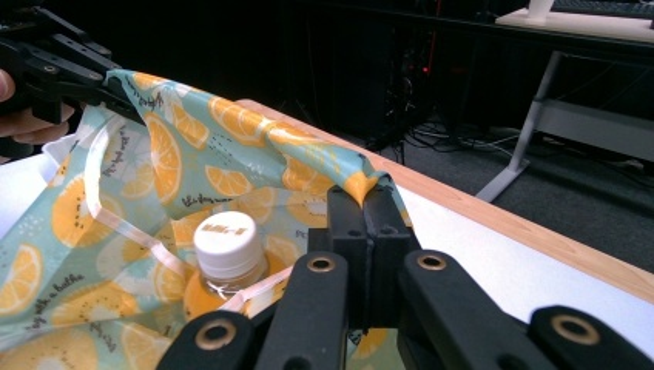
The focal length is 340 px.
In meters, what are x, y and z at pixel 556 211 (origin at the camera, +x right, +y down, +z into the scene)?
(1.000, 0.119, 1.450)

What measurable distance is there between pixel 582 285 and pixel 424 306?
370 mm

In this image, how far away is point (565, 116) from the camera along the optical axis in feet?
4.690

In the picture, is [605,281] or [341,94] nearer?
[605,281]

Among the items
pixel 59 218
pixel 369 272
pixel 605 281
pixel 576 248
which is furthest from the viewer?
pixel 576 248

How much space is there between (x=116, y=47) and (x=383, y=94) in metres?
1.140

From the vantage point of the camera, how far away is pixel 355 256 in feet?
0.255

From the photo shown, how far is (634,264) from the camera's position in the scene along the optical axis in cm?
121.2

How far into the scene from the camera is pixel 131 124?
0.767ft

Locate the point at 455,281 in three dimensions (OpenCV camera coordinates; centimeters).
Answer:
(2.5, 1.8, 6.4)

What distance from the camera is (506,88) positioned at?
1.824 metres

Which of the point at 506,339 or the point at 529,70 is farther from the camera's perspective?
the point at 529,70

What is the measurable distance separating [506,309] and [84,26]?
4.360ft

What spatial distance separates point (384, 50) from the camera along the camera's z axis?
1.550 m

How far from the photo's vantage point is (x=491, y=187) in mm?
1560

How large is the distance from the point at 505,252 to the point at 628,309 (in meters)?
0.111

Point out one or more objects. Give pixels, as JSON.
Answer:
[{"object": "white cap", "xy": [225, 242]}]

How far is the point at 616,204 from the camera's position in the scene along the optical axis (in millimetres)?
1490
